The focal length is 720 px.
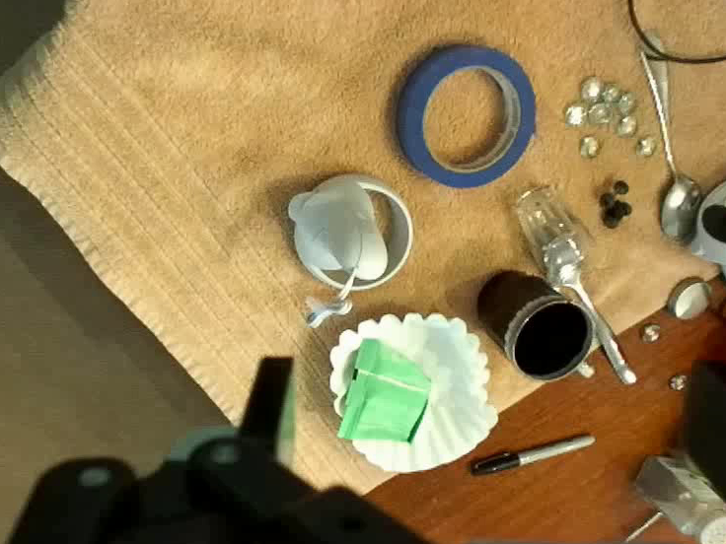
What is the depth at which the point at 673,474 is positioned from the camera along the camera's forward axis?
2.501ft

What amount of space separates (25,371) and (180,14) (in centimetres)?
107.6

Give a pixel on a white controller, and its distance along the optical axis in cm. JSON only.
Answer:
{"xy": [339, 227], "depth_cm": 50.3}

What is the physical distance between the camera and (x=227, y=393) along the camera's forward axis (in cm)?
62.1

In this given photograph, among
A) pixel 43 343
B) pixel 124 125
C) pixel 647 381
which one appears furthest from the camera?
pixel 43 343

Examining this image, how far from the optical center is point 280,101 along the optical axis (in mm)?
544

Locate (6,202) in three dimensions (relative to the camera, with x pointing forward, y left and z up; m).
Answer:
(1.252, 0.619, 0.120)

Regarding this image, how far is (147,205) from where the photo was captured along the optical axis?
54.6 centimetres

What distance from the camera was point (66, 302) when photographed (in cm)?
134.1

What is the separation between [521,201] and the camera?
2.043 feet

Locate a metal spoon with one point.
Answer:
(598, 329)

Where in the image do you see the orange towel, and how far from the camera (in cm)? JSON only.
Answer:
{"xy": [227, 77], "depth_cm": 52.6}

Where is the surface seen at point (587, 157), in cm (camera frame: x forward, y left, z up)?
(62.8, -19.1, 9.8)

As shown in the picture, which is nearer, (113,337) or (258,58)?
(258,58)

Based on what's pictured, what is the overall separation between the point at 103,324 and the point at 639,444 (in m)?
0.999

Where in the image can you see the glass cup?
[537, 211]

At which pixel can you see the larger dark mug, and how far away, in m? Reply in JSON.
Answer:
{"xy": [511, 306], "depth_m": 0.594}

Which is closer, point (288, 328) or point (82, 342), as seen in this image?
point (288, 328)

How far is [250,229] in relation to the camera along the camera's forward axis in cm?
57.4

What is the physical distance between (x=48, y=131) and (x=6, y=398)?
1039mm

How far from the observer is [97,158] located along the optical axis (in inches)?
20.67

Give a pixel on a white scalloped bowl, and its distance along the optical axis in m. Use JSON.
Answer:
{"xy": [453, 424], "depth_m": 0.660}

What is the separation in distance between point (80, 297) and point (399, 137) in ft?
3.177
